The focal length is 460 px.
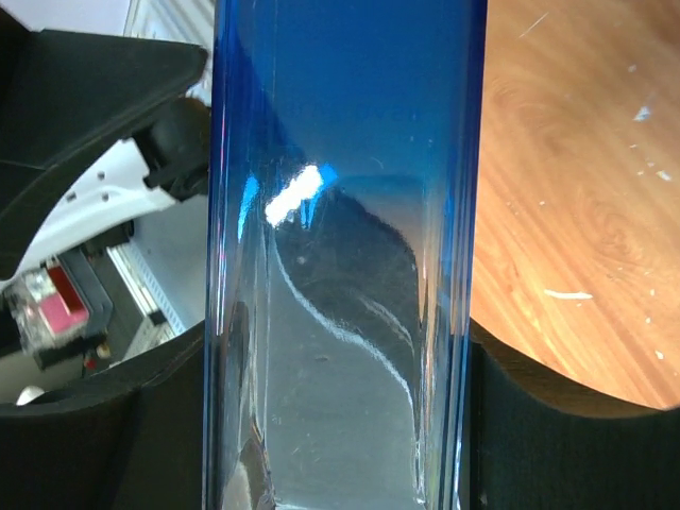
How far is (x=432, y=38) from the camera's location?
0.290 feet

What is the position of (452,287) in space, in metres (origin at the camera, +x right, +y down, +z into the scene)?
(0.023, 0.007, 0.093)

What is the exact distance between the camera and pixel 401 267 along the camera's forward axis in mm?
92

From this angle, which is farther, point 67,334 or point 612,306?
point 67,334

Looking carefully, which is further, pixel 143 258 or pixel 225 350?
pixel 143 258

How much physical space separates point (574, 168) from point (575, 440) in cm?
30.4

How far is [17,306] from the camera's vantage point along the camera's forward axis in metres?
3.436

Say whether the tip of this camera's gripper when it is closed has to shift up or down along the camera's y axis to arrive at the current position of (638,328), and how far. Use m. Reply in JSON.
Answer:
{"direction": "down", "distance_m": 0.034}

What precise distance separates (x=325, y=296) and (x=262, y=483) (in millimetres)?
41

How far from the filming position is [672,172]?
274 millimetres

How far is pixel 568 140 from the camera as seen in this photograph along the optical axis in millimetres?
309

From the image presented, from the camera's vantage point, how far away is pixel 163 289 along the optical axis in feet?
2.643

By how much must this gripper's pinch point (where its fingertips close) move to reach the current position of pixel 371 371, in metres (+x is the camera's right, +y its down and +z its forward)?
(0.006, 0.005, -0.057)

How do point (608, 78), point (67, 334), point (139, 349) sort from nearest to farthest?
point (608, 78), point (139, 349), point (67, 334)

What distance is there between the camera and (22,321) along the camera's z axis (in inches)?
135.51

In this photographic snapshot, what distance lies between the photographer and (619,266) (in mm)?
310

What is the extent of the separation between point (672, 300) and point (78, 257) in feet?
12.206

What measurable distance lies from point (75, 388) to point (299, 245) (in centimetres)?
4.6

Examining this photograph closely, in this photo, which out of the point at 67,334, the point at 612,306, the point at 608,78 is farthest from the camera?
the point at 67,334

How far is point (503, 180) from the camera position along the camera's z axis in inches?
13.72

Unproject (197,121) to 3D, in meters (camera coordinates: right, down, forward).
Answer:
(-0.123, -0.116, 0.400)

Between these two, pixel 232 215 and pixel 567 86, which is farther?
pixel 567 86

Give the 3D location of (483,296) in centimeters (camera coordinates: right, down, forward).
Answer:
(12.5, 3.6, 39.0)

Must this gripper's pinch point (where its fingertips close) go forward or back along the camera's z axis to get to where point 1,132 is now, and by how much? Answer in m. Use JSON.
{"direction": "forward", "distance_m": 0.027}

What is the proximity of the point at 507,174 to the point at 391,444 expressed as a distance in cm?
29.6

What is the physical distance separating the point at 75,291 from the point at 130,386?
3716 millimetres

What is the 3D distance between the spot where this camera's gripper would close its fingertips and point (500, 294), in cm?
26.6
